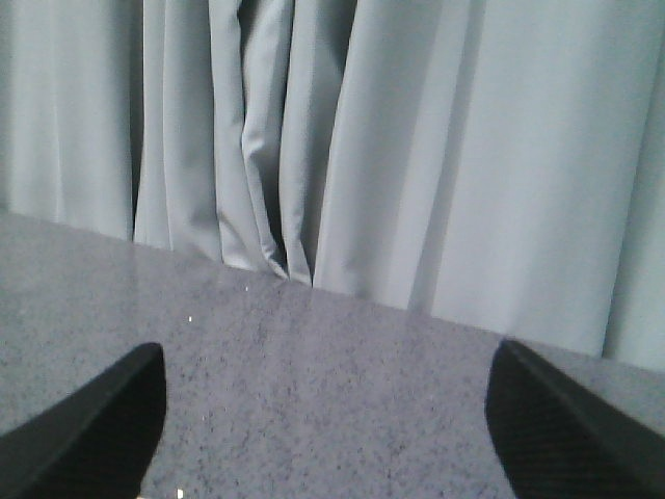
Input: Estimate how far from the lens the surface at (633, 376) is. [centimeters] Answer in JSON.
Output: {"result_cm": 44.8}
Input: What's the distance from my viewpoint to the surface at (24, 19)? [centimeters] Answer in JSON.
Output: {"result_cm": 62.0}
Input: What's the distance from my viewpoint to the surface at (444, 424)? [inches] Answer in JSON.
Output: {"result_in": 13.5}
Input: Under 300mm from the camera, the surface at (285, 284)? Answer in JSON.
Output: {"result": false}
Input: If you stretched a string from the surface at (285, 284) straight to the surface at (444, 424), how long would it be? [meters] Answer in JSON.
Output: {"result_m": 0.251}
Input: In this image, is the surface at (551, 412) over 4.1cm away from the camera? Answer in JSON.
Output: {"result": true}
